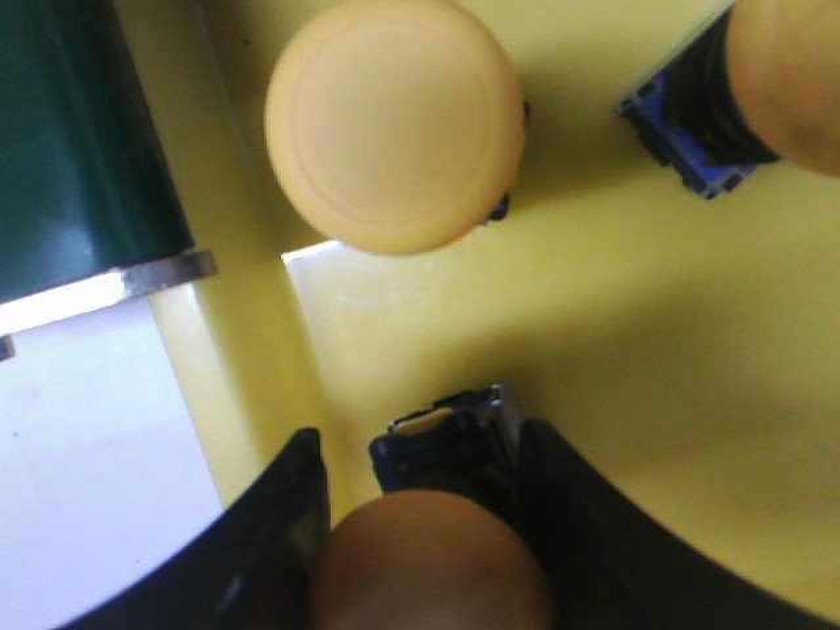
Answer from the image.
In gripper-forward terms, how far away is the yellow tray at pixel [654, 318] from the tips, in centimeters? Around 6.2 cm forward.
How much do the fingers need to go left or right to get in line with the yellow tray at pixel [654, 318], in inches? Estimate: 2.4 in to the right.
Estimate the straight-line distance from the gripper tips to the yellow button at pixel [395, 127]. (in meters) I'd put it at 0.061 m.
